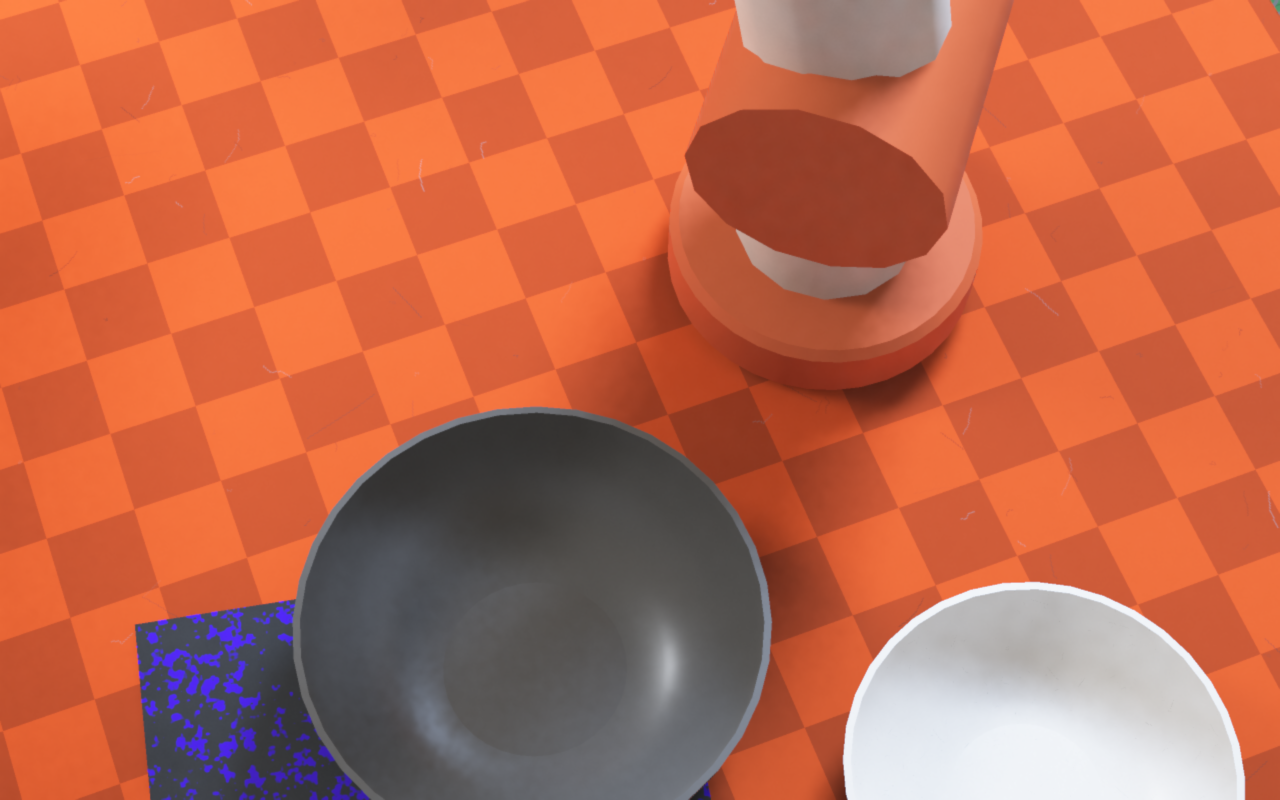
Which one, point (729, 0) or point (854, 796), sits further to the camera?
point (729, 0)

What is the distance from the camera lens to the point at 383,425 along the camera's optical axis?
3.442ft

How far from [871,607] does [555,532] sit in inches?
5.57

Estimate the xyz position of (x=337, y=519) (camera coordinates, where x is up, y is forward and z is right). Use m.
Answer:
(-0.049, 0.966, -0.125)

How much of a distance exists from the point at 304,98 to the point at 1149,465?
1.430ft

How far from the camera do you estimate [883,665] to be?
0.96 metres

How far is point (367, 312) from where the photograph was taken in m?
1.07

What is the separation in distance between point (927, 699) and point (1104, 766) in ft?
0.26

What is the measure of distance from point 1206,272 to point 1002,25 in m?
0.20

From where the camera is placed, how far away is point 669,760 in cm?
96.1

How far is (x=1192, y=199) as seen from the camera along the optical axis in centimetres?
111.2

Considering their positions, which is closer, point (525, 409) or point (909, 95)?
point (909, 95)

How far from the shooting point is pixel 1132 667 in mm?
979

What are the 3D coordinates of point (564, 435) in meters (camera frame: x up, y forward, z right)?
(-0.015, 0.998, -0.032)

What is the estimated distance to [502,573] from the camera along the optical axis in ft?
3.32

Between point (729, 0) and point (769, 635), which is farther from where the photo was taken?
point (729, 0)

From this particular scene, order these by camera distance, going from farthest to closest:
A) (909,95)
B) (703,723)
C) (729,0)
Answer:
(729,0) → (703,723) → (909,95)

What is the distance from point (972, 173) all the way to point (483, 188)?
234 millimetres

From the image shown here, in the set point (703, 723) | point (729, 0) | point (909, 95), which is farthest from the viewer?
point (729, 0)

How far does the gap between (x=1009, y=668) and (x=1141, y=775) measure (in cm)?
7.0

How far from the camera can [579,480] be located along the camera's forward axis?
1.01m

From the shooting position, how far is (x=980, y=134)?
112.6 cm

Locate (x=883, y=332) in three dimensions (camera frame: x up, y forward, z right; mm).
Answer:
(30, 1036, 108)
